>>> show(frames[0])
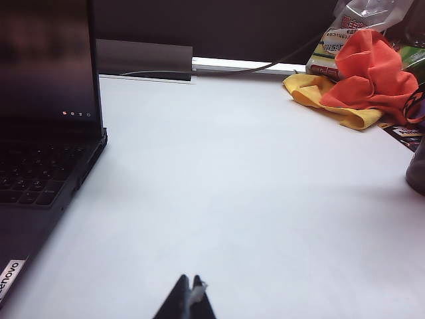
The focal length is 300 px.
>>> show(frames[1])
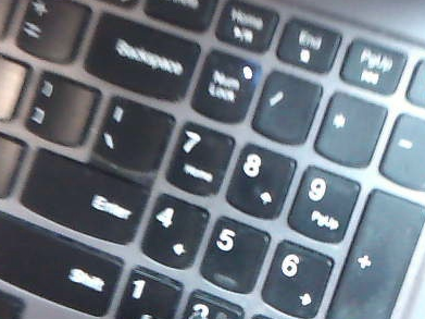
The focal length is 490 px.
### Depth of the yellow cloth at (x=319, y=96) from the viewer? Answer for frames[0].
0.617 m

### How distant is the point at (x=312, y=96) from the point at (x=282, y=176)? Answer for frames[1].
0.020 m

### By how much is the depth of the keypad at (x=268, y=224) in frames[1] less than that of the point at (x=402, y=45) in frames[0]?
0.515 m

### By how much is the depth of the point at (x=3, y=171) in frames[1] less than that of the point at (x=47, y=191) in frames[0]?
0.168 m

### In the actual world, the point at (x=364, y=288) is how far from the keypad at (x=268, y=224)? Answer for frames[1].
0.026 m

